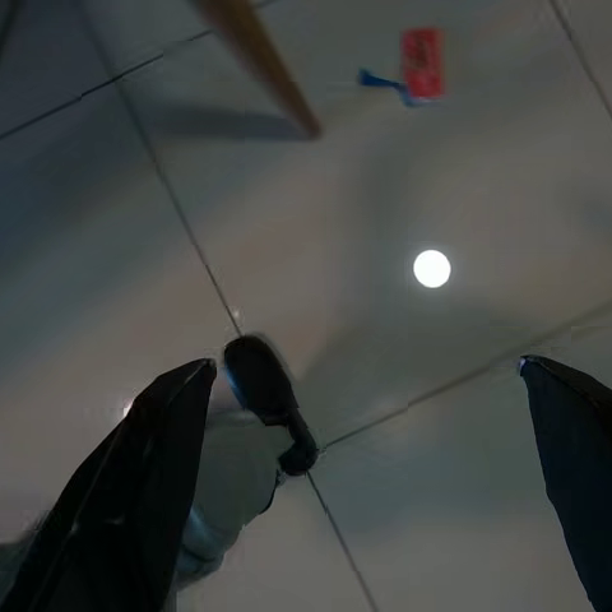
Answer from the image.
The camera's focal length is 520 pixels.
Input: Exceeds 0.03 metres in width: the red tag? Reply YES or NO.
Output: YES.
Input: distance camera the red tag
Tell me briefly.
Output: The red tag has a depth from the camera of 0.692 metres.
